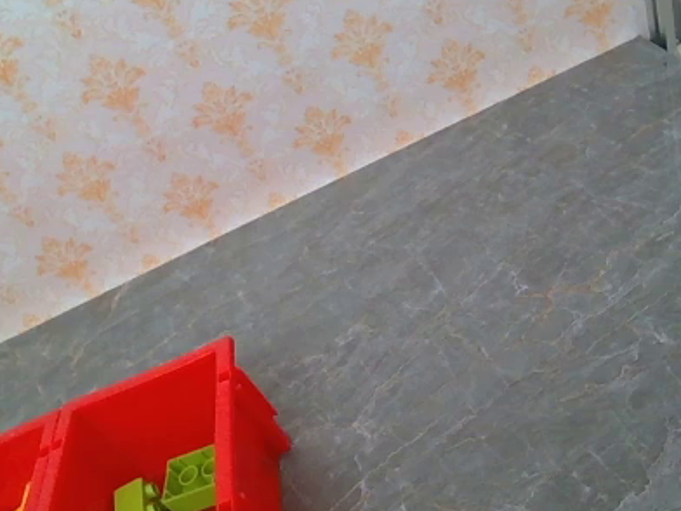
Input: Could you check if the spot at pixel [423, 188] is closer to the camera than 1000 mm?
[A] Yes
[B] No
Output: A
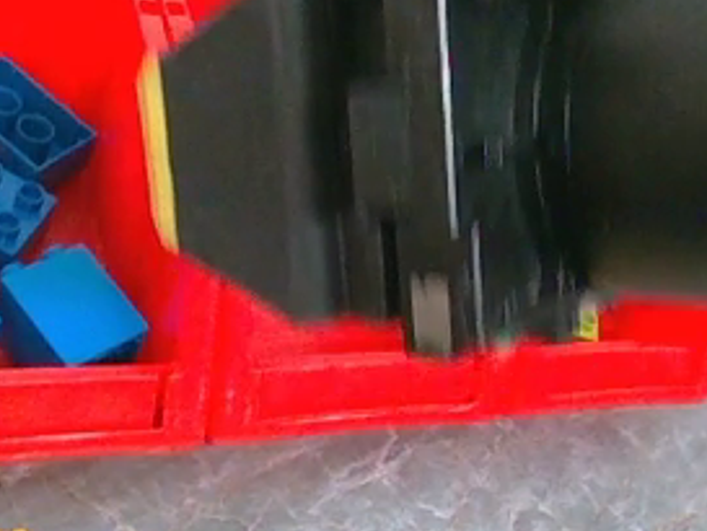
Input: Could you check if the spot at pixel [16, 459] is closer to the camera than 200 mm?
[A] Yes
[B] No
Output: B
